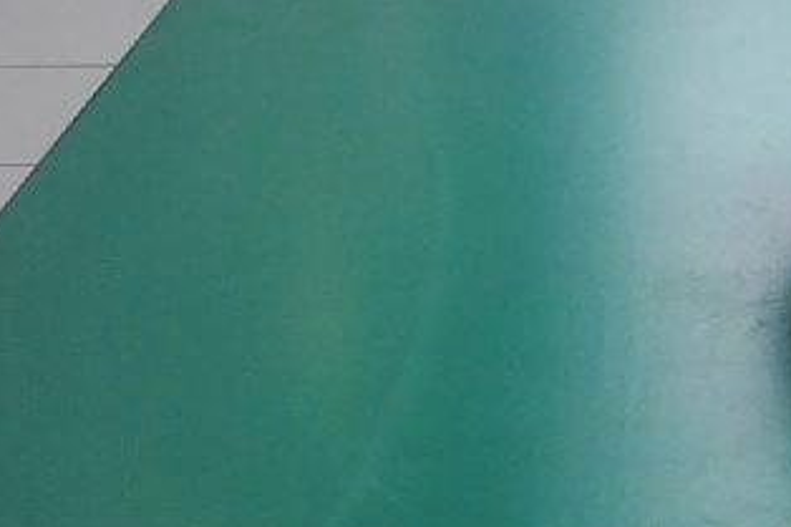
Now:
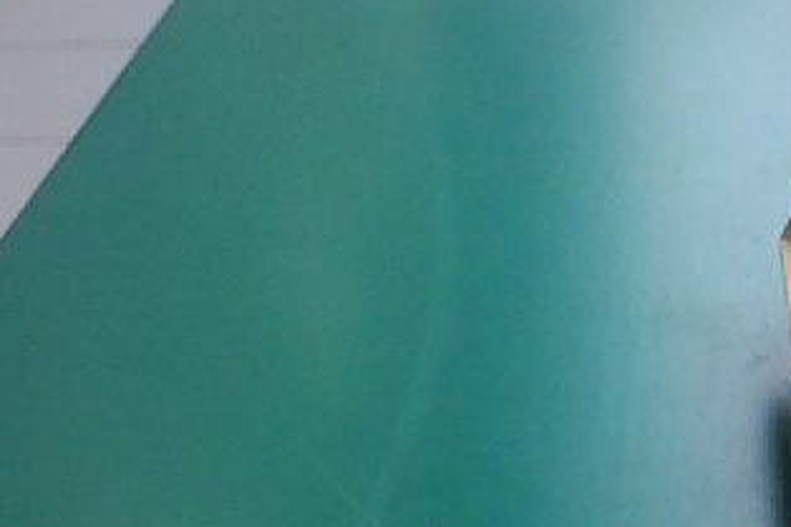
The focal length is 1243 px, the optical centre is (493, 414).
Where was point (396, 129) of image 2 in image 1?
[394, 111]
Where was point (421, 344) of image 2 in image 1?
[418, 312]
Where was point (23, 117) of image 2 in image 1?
[26, 138]
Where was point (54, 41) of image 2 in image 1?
[57, 62]
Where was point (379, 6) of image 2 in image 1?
out of view
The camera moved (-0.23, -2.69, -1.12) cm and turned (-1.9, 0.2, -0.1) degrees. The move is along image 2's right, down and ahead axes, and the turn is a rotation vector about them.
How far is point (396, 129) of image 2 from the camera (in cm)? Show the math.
Same point in image 1: (394, 111)
Lens distortion: small
Corrected for the turn = (394, 111) rotated by (1.9, -0.2, 0.1) degrees = (389, 67)
Disparity in y = 67 - 129 = -62 px
Pixels from centre = 67 - 414 = -347 px
Depth = (focal length * move down - pixels from centre * move ahead) / disparity = (1243 * (-2.69) - (-347) * (-1.12)) / (-62) = (-3343.67 - 388.64) / (-62) = -3732.31 / (-62) = 60.2 cm
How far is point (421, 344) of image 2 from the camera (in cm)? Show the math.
Same point in image 1: (418, 312)
Lens distortion: small
Corrected for the turn = (418, 312) rotated by (1.9, -0.2, 0.1) degrees = (414, 270)
Disparity in y = 270 - 344 = -74 px
Pixels from centre = 270 - 414 = -144 px
Depth = (focal length * move down - pixels from centre * move ahead) / disparity = (1243 * (-2.69) - (-144) * (-1.12)) / (-74) = (-3343.67 - 161.28) / (-74) = -3504.95 / (-74) = 47.4 cm
